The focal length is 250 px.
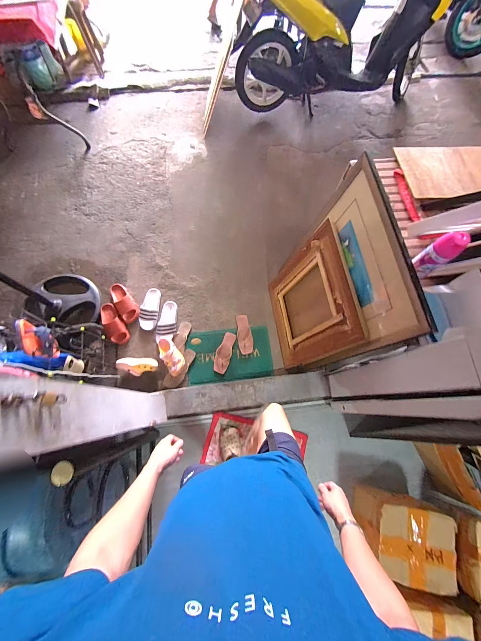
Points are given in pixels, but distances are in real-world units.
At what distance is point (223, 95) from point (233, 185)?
29.76 inches

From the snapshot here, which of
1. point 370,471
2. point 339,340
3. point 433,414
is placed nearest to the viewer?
point 433,414

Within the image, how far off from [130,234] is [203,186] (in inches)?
26.49

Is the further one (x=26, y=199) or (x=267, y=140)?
(x=267, y=140)

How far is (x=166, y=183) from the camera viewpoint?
6.303 ft

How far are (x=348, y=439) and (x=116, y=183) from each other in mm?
2310

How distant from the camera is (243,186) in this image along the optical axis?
195.5cm

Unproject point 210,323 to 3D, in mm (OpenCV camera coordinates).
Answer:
(-189, 19, 1575)

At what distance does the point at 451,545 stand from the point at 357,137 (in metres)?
2.755

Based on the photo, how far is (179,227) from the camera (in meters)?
1.772

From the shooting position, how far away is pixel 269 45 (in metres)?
1.830

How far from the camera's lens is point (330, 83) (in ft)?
6.557

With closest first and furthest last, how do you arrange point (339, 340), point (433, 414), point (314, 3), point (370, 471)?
point (433, 414), point (339, 340), point (370, 471), point (314, 3)

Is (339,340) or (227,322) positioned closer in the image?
(339,340)

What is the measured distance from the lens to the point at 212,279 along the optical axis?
5.356ft

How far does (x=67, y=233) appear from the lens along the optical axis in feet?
5.718

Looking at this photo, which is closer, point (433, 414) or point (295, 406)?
point (433, 414)

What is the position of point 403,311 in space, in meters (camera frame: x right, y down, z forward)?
(0.516, -0.028, 0.804)

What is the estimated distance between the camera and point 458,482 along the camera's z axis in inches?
45.68

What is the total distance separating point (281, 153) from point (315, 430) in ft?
6.722

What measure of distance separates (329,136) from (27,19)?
2025mm

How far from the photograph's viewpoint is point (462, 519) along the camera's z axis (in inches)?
43.96

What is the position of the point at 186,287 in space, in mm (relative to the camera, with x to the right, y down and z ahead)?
(-347, -213, 1639)
